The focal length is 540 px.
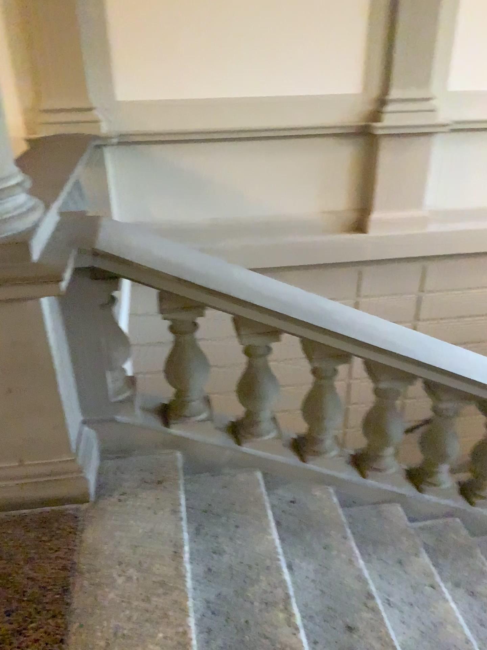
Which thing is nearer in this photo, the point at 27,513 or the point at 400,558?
the point at 27,513

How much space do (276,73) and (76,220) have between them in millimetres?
2877

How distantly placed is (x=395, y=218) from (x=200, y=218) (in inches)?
67.2

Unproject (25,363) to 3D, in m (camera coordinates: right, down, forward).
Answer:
(-0.70, 0.15, 1.73)

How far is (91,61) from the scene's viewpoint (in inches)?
153

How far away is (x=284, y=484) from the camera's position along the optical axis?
2371 millimetres

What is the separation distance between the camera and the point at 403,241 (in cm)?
468

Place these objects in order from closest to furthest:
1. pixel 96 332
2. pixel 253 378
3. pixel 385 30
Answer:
pixel 96 332 < pixel 253 378 < pixel 385 30

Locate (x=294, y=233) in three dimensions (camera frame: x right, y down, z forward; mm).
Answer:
(447, -726, 4633)

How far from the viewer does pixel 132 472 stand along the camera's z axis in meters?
2.08

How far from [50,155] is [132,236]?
2156 mm

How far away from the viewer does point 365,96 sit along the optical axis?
4.31m

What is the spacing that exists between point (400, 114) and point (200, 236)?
190 centimetres

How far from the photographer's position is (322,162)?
4523 mm

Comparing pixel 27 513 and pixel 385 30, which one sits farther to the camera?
pixel 385 30

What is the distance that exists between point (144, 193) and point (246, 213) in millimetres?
862

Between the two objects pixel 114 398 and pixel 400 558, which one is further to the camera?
pixel 400 558

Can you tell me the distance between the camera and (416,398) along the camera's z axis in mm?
2441

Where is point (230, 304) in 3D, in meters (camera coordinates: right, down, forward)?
(-0.04, -0.05, 1.92)

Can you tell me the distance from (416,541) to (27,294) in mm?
1951

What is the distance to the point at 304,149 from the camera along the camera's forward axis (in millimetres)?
4453

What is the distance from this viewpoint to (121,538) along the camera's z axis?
179cm

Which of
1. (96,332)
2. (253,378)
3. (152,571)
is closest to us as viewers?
(152,571)
